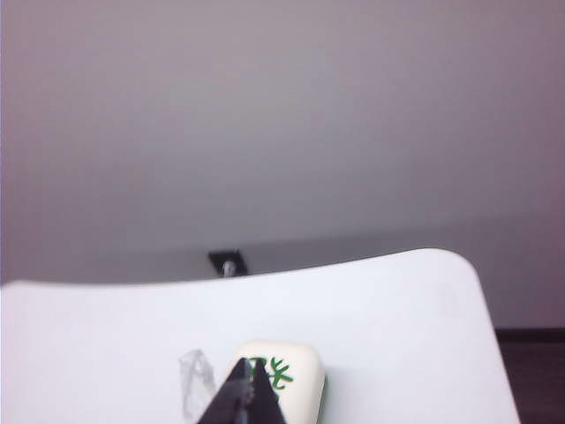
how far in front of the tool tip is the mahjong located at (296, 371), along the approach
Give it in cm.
About 15.7 cm
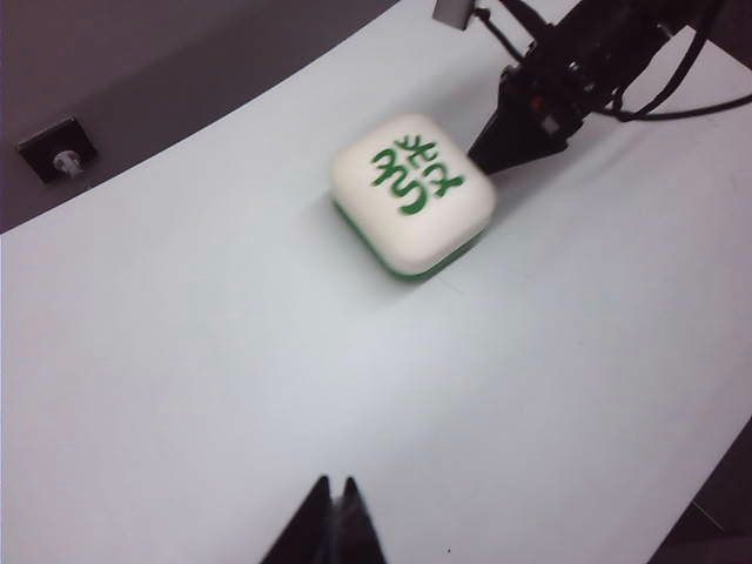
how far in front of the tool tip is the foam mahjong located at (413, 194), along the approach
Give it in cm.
About 26.8 cm
